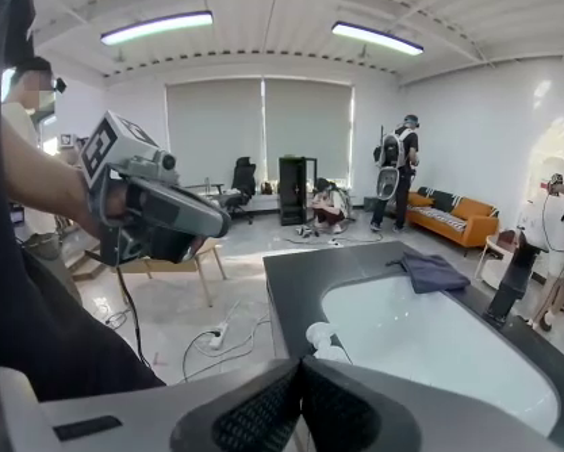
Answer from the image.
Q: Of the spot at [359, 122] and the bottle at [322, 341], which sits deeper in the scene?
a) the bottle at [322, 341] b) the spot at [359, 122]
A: b
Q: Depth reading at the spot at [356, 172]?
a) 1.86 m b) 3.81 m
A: b
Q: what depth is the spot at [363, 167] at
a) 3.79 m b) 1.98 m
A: a
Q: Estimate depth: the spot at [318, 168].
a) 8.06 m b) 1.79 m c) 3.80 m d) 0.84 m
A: c
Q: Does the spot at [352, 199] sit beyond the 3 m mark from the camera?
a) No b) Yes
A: b
